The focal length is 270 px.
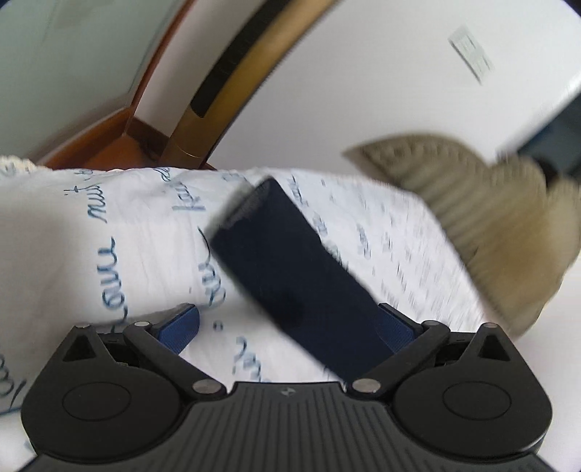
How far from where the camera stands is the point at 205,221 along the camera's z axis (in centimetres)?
16.3

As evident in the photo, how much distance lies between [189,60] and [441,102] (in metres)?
0.795

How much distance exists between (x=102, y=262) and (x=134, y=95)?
880 mm

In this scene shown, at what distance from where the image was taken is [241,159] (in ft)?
3.010

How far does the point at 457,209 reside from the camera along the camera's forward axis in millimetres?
884

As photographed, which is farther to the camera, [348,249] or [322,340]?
[348,249]

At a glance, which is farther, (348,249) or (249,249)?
(348,249)

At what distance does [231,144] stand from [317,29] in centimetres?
48.0

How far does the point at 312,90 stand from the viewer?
726 mm

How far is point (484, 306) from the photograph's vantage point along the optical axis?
109.1 cm

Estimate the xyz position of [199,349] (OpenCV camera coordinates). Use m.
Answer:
(-0.042, 0.052, 0.119)

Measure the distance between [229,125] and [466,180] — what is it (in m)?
0.806

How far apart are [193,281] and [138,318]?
3.8 cm

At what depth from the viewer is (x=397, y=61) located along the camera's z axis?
2.052 feet

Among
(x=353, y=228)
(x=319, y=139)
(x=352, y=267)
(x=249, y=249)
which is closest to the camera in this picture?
(x=249, y=249)

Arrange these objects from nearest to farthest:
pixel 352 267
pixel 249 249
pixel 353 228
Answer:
pixel 249 249 < pixel 352 267 < pixel 353 228

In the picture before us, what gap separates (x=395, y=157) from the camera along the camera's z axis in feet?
2.602

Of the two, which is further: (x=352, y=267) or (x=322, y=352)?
(x=352, y=267)

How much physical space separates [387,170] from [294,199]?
0.685m

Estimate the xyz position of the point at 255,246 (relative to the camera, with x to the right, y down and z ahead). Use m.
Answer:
(-0.019, 0.003, 0.161)

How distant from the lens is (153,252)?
126 millimetres

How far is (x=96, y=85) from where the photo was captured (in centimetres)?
49.0

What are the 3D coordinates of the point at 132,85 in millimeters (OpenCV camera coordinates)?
(-485, -489, 651)
